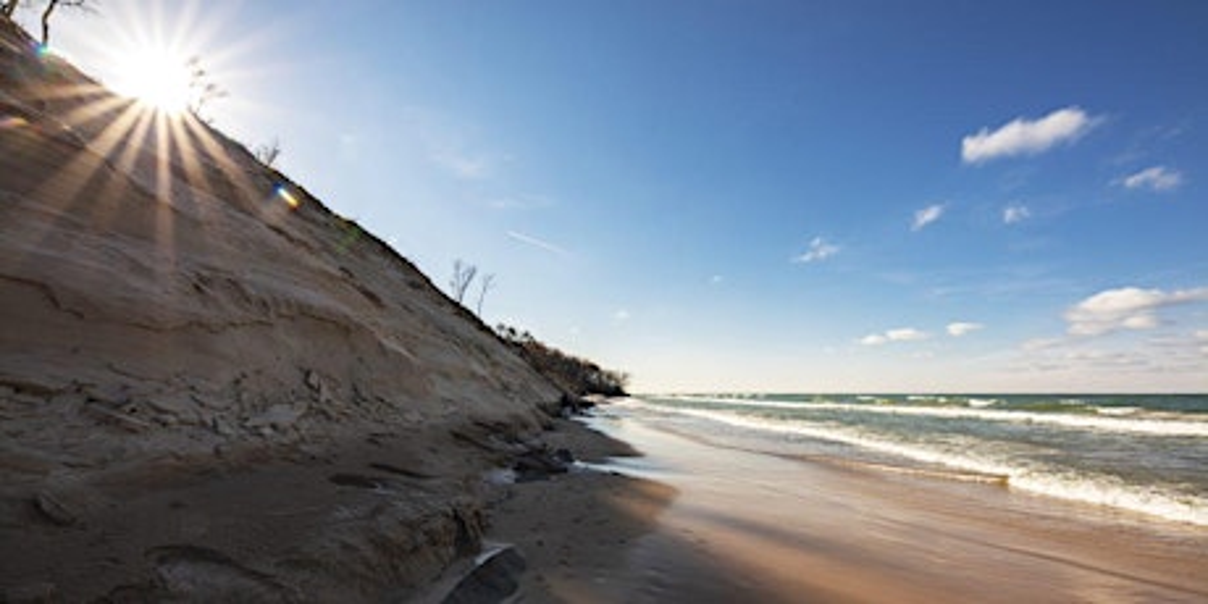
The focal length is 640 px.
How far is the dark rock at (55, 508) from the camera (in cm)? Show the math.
Opposite edges: (35, 493), (71, 524)
Physical size ~ 25.1 cm
Size in pixels = sqrt((71 - 35)**2 + (524 - 493)**2) = 48 px
Distance = focal length * physical size / size in pixels = 640 * 25.1 / 48 = 334.7 cm
